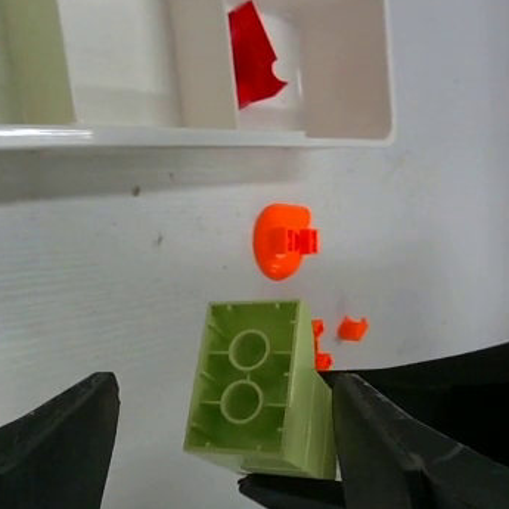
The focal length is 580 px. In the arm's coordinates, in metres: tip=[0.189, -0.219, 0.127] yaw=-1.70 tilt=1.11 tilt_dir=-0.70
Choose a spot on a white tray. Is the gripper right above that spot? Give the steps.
White tray: pixel (112, 53)
Where the gripper would land: (12, 355)
Offset right in the image: about 0.045 m
Offset up in the image: about 0.134 m
Image right, in the arm's axes = (cos(yaw), sin(yaw)) = (cos(-1.70), sin(-1.70)) = (-0.129, -0.992)
Image up, in the arm's axes = (-sin(yaw), cos(yaw)) = (0.992, -0.129)
Move = offset right * image right + offset up * image up = 0.045 * (-0.129, -0.992) + 0.134 * (0.992, -0.129) = (0.127, -0.062) m
Target = tip + move = (0.189, -0.219) + (0.127, -0.062) = (0.316, -0.281) m
Distance to move = sqrt(0.127^2 + (-0.062)^2) = 0.141 m
Lined up (within 0.02 m)? 0.141 >= 0.02, so no
